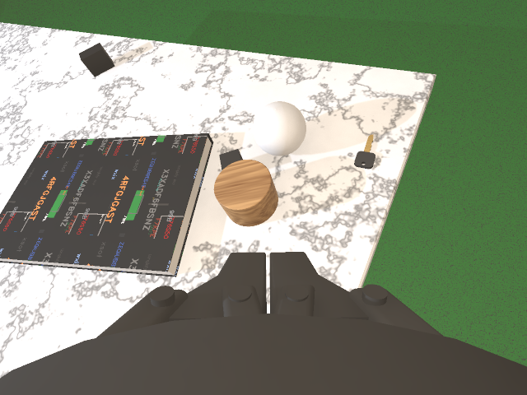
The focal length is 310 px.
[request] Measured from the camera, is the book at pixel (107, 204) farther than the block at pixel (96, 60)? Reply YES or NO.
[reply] NO.
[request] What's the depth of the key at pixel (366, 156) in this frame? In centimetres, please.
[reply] 32.3 cm.
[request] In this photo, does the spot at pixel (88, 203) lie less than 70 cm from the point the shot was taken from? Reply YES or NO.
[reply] YES.
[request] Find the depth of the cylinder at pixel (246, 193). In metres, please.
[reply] 0.291 m.
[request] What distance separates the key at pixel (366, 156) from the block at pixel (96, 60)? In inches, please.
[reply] 18.0 in.
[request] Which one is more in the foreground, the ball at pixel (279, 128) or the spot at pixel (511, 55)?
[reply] The ball at pixel (279, 128).
